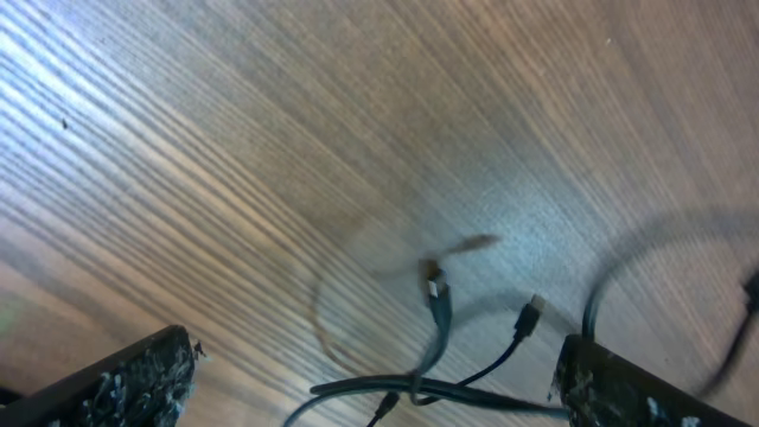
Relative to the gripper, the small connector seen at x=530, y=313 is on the right.
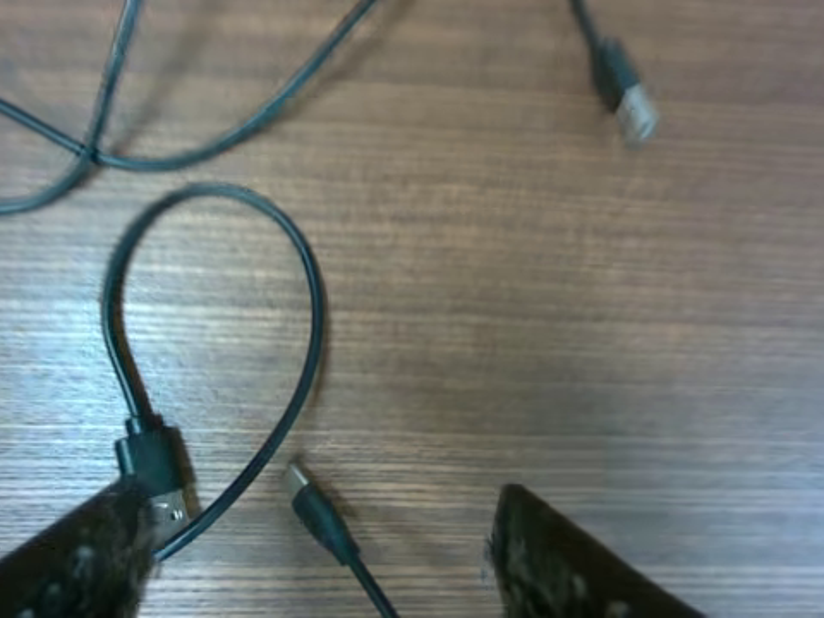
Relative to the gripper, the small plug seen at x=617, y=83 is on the right.
